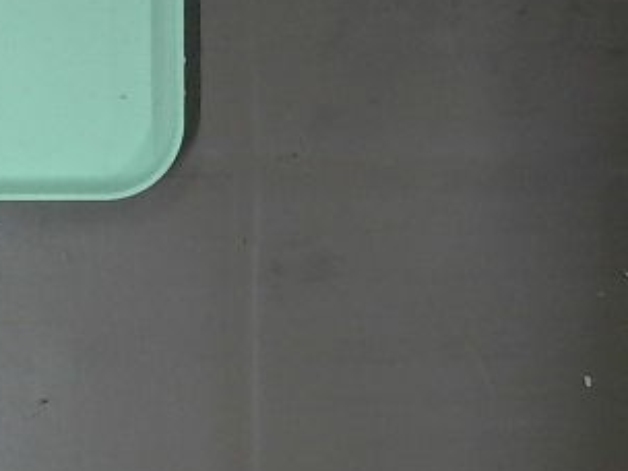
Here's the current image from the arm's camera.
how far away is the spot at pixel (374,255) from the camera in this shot The depth is 44cm.
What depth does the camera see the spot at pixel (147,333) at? I'd estimate 43cm.
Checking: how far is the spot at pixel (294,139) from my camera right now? Close to 43cm.
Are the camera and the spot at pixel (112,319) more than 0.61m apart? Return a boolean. False
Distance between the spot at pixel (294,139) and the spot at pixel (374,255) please About 6cm, straight-line.
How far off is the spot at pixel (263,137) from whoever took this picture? Roughly 43cm from the viewpoint.
